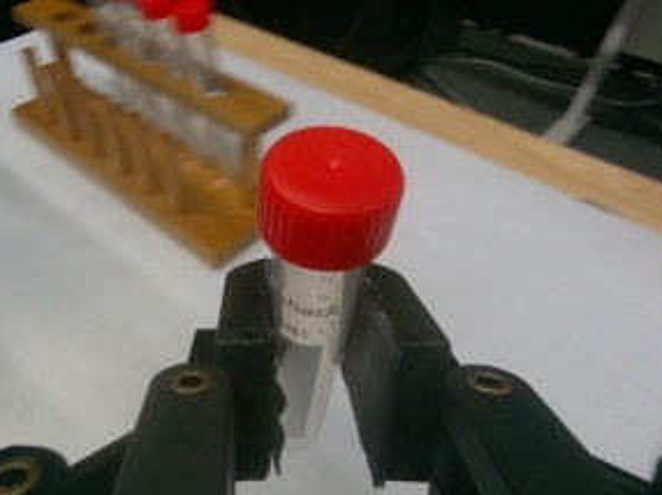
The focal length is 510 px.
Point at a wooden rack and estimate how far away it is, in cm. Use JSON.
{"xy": [195, 195], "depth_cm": 33.7}
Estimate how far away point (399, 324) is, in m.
0.08
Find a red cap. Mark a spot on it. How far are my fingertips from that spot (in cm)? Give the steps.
Where the fingertips would meet: at (300, 306), depth ≈ 11.2 cm
Red cap: at (332, 183), depth ≈ 6.1 cm
Ahead = object depth - fingertip depth = 6.1 - 11.2 = -5.1 cm
Right of the fingertips ≈ 0.0 cm
Down from the fingertips ≈ -1.8 cm
Straight-line distance = sqrt(ahead^2 + right^2 + down^2) = sqrt((-5.1)^2 + 0.0^2 + (-1.8)^2) = 5.4 cm
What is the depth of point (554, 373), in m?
0.27
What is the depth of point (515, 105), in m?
1.64
